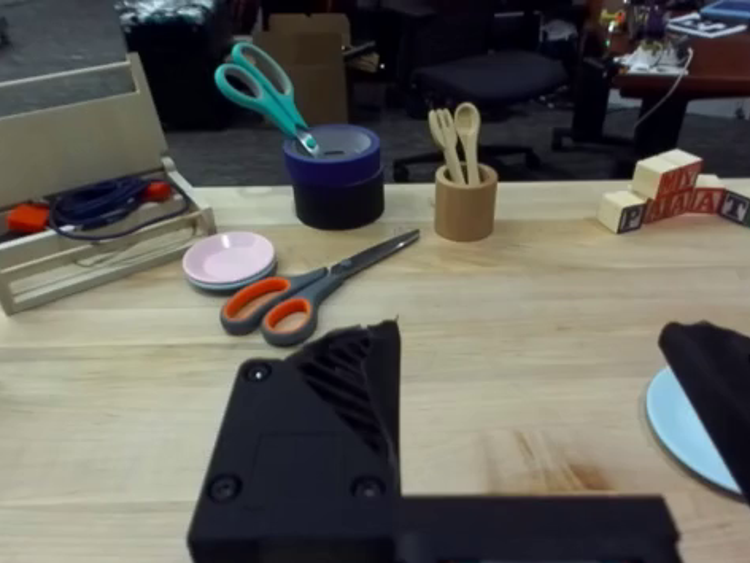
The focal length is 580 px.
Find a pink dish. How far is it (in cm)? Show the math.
Location: (231, 256)
Edges: (183, 257), (272, 257)
Apparent size = 272 - 183 = 89 px
Physical size ~ 7.9 cm
Distance = focal length * physical size / apparent size = 580 * 7.9 / 89 = 51.5 cm
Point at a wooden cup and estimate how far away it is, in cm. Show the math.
Location: (463, 217)
Edges: (436, 201), (495, 203)
Apparent size = sqrt((495 - 436)**2 + (203 - 201)**2) = 59 px
Physical size ~ 5.6 cm
Distance = focal length * physical size / apparent size = 580 * 5.6 / 59 = 55.1 cm
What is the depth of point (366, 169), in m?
0.562
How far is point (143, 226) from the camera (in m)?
0.533
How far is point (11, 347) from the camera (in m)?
0.444
